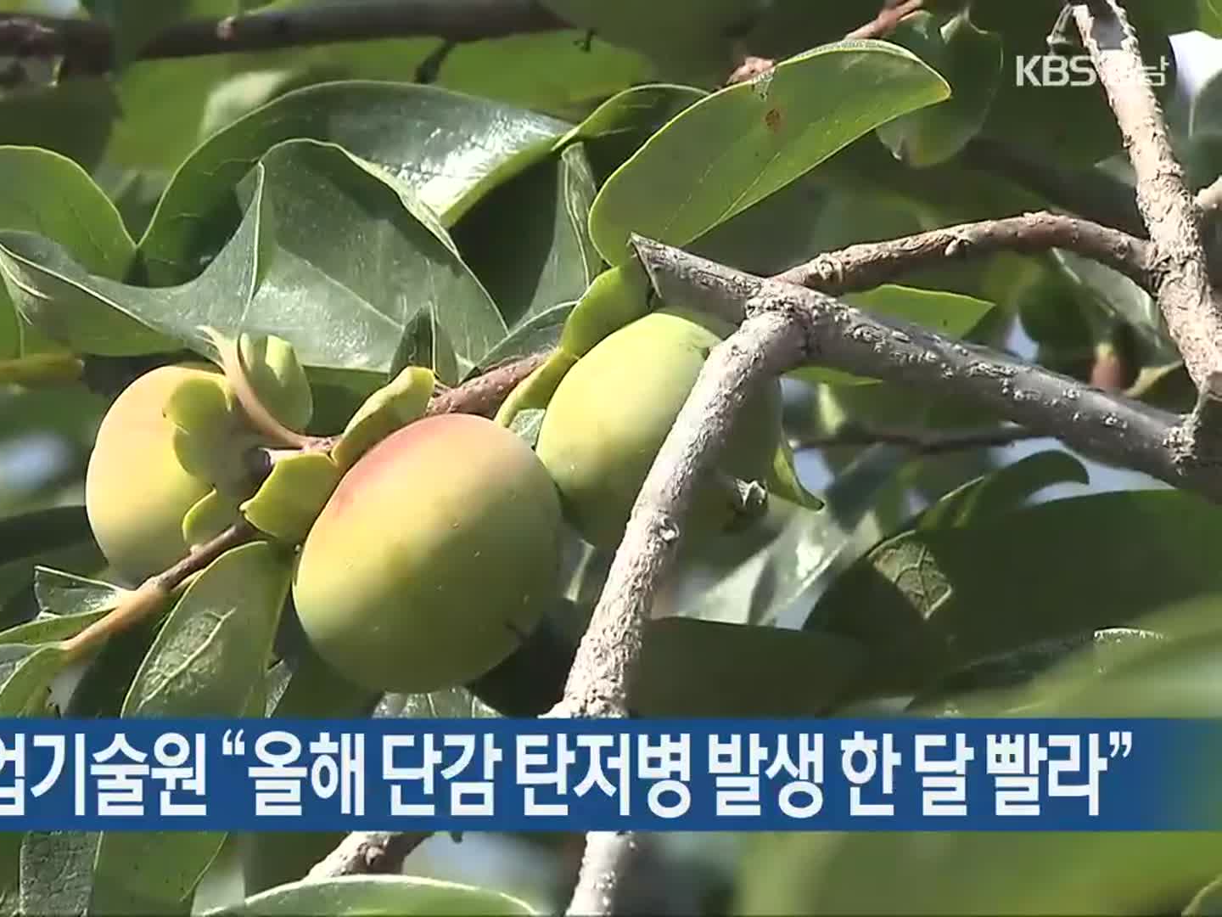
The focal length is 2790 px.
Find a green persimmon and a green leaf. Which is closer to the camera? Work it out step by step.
Green persimmon: at (430, 555), depth: about 49.4 cm
Green leaf: at (283, 278), depth: about 62.4 cm
Comparison: 49.4 < 62.4
Closer to the camera: green persimmon
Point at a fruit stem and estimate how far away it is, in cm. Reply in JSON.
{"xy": [155, 591], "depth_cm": 53.5}
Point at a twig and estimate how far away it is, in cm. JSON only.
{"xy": [975, 242], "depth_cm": 53.0}
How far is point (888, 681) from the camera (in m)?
0.599
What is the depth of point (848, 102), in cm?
52.1
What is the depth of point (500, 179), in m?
0.632
